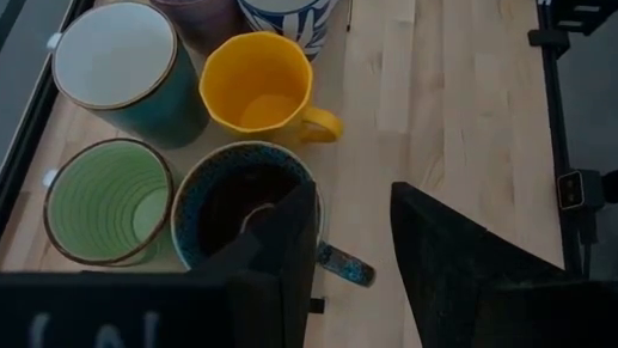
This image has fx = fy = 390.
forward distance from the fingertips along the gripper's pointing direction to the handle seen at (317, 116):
0.20 m
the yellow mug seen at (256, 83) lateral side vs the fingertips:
left
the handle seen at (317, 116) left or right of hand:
left
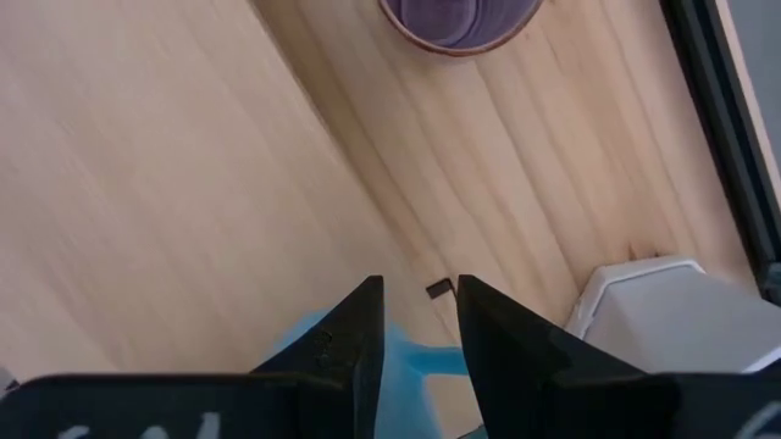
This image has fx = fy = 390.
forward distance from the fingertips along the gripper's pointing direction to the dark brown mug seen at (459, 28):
0.21 m
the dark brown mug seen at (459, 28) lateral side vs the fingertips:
right
